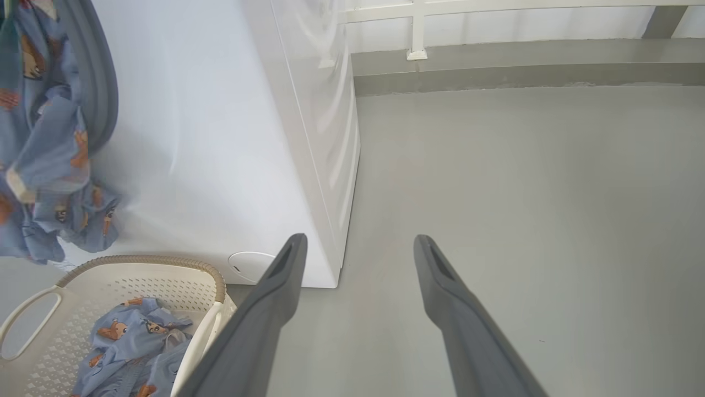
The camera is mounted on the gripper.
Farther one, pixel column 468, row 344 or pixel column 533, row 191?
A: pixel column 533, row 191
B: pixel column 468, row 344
A
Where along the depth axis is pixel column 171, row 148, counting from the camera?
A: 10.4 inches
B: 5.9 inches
A
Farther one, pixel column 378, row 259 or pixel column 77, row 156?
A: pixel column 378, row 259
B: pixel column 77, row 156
A
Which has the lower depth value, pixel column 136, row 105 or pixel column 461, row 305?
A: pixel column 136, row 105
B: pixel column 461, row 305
B
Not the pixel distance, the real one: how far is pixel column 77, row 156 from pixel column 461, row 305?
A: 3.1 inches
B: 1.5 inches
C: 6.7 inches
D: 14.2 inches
D
